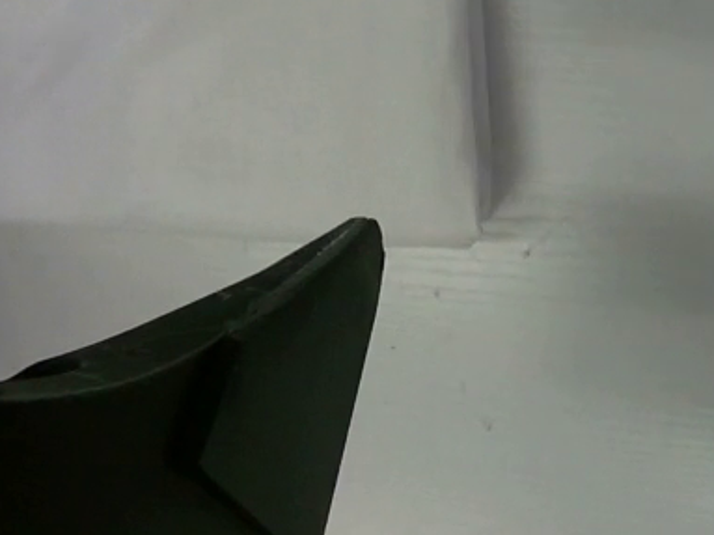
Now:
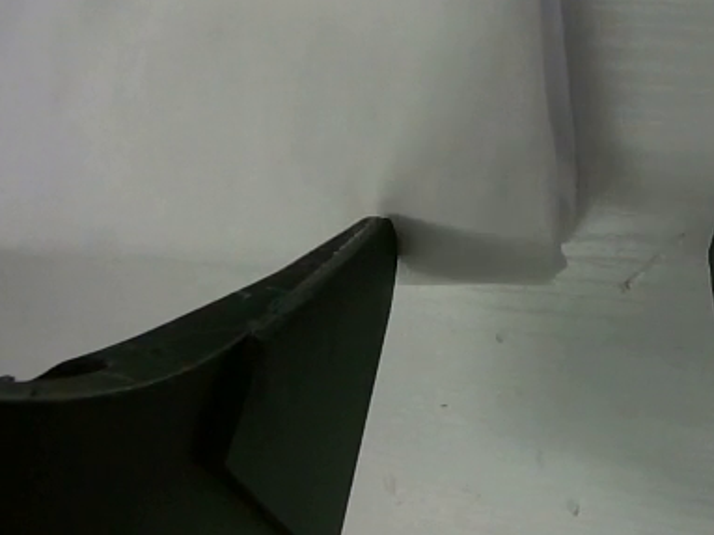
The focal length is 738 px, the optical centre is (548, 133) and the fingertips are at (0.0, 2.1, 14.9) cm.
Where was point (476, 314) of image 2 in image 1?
[418, 275]
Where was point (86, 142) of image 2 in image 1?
[131, 144]
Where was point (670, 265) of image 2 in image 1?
[562, 238]
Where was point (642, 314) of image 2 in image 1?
[540, 274]
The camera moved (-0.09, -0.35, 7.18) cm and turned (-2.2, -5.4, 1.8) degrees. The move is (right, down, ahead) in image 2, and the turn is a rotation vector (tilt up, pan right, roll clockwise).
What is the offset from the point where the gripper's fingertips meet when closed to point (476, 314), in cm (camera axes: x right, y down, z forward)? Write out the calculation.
Match in image 1: (418, 275)
Lens distortion: small
With the camera's turn undone = (418, 275) rotated by (2.2, 5.4, -1.8) degrees = (493, 247)
Disparity in y = 247 − 314 = -67 px
Pixels from centre = 247 − 133 = 114 px
Depth = (focal length × move down − pixels from centre × move ahead) / disparity = (738 × (-0.35) − 114 × 7.18) / (-67) = (-258.3 − 818.52) / (-67) = -1076.82 / (-67) = 16.1 cm
Right of the camera = (x − centre x) × depth / focal length = (476 − 548) × 16.1 / 738 = -1.6 cm
Down from the camera = (y − centre y) × depth / focal length = (314 − 133) × 16.1 / 738 = 3.9 cm
From the fingertips = (right, down, depth) − fingertips = (-1.6, 3.9, 16.1) − (0.0, 2.1, 14.9) = (-1.6, 1.8, 1.2) cm
Is that point where the fingertips would close? no
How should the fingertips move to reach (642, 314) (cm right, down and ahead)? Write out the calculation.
Match in image 1: (540, 274)
Lens distortion: small
With the camera's turn undone = (540, 274) rotated by (2.2, 5.4, -1.8) degrees = (614, 244)
Disparity in y = 244 − 314 = -70 px
Pixels from centre = 244 − 133 = 111 px
Depth = (focal length × move down − pixels from centre × move ahead) / disparity = (738 × (-0.35) − 111 × 7.18) / (-70) = (-258.3 − 796.98) / (-70) = -1055.28 / (-70) = 15.1 cm
Right of the camera = (x − centre x) × depth / focal length = (642 − 548) × 15.1 / 738 = 1.9 cm
Down from the camera = (y − centre y) × depth / focal length = (314 − 133) × 15.1 / 738 = 3.7 cm
From the fingertips = (right, down, depth) − fingertips = (1.9, 3.7, 15.1) − (0.0, 2.1, 14.9) = (1.9, 1.6, 0.2) cm
Is that point where the fingertips would close? maybe
